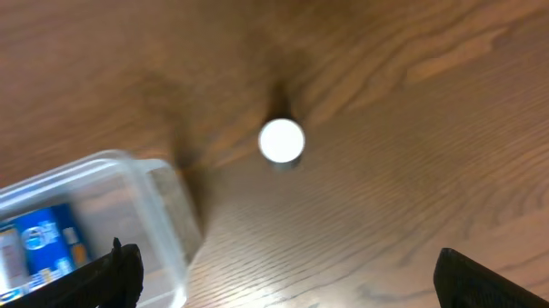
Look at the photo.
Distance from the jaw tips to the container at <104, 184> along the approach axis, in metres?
0.197 m
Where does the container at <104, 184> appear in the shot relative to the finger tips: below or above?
above
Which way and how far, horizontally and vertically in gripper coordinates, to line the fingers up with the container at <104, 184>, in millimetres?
195 mm left / 78 mm down
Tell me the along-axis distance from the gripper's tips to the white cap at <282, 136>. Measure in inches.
4.6 in
